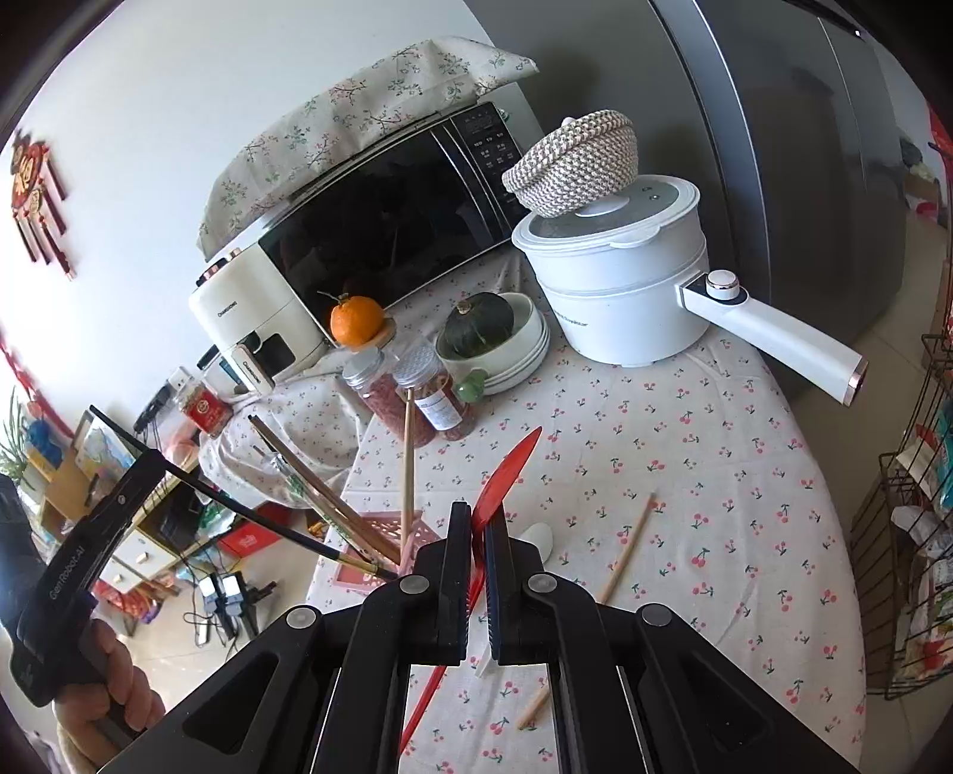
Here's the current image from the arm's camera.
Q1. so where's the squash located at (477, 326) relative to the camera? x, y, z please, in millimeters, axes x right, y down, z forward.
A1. -2, -119, 465

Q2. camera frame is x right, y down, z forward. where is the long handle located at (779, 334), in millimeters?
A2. 251, -71, 225

